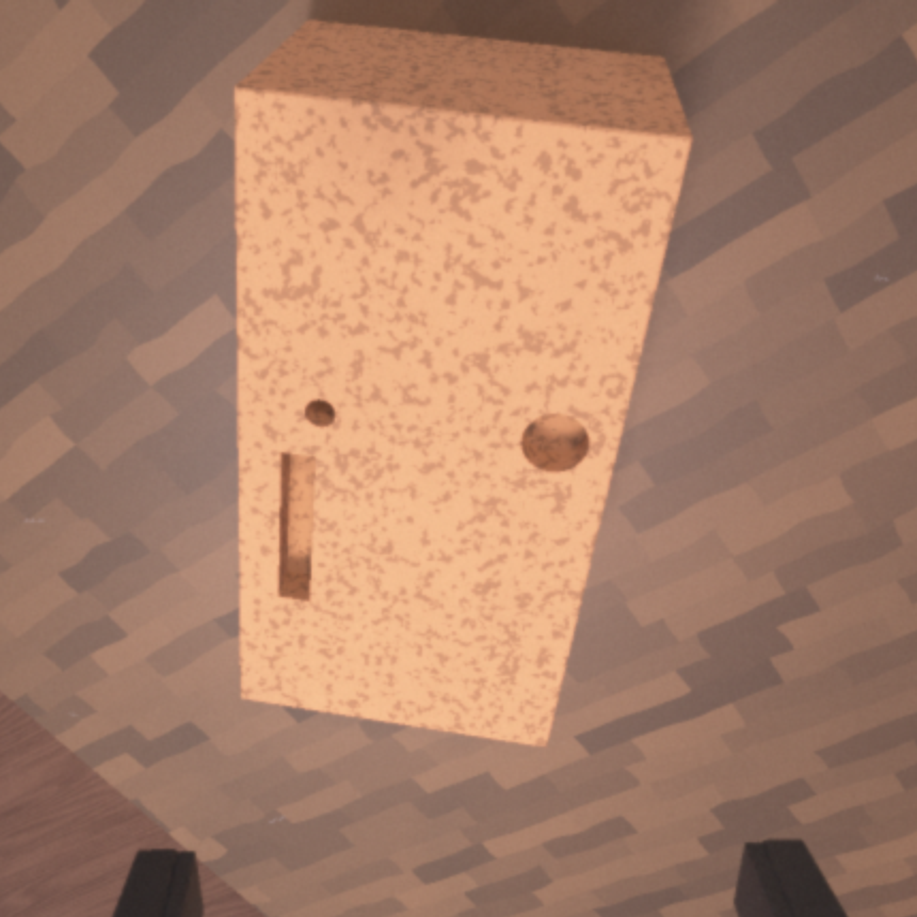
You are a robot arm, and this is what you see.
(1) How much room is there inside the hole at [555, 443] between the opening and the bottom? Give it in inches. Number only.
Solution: 0.4
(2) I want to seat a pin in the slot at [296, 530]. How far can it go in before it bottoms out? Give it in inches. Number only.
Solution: 0.4
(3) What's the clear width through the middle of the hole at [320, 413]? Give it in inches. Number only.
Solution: 0.3
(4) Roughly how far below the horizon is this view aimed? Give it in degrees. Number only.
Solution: 58
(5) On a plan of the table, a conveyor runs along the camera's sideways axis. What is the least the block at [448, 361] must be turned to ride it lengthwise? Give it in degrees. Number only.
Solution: 84
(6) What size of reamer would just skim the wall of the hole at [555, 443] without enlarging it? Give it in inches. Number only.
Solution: 0.6
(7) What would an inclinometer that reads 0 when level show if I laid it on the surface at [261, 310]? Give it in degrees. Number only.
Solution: 0
